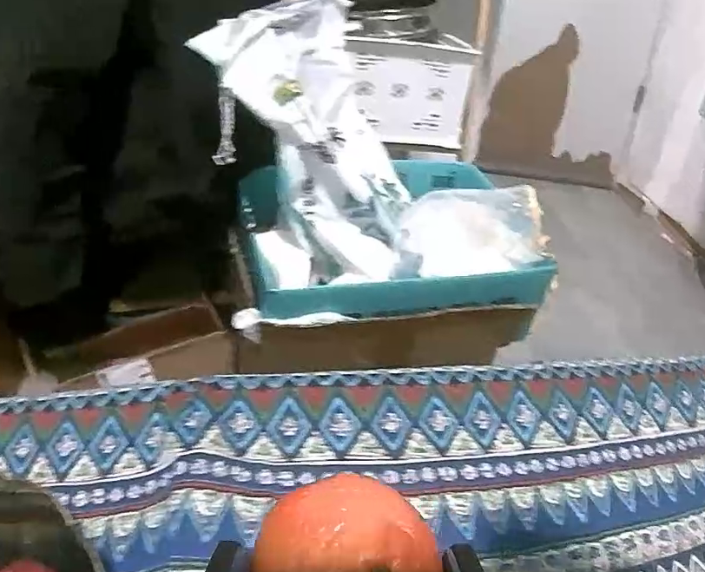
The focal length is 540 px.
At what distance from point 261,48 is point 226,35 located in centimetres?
4.3

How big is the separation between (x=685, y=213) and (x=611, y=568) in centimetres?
169.7

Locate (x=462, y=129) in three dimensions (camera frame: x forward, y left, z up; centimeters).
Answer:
(81.1, -17.0, 25.3)

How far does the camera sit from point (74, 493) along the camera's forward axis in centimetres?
30.9

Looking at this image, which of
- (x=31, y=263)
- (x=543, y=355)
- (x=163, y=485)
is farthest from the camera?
(x=543, y=355)

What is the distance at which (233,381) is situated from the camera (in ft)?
1.23

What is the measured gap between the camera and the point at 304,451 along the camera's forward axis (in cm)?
34.7

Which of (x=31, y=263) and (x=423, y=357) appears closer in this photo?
(x=31, y=263)

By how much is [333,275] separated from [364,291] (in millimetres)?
83

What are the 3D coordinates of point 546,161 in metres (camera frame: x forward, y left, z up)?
(1.802, -0.683, 0.476)

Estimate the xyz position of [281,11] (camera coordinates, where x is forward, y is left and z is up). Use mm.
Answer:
(528, 73, 307)

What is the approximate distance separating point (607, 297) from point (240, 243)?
1010mm

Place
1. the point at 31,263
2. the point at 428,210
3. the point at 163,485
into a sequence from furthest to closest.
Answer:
the point at 428,210
the point at 31,263
the point at 163,485

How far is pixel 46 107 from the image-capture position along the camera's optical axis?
1.471 feet

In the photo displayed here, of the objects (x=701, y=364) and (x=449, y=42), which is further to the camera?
(x=449, y=42)

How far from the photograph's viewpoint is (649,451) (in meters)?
0.39

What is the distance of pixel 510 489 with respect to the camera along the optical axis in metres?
0.35

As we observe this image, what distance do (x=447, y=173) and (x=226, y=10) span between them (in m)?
0.41

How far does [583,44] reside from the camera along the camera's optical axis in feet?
5.06

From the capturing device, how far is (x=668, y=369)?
44.6cm

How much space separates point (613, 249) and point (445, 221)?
1095mm

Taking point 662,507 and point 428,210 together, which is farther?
point 428,210

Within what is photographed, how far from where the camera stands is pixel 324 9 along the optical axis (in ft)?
1.93
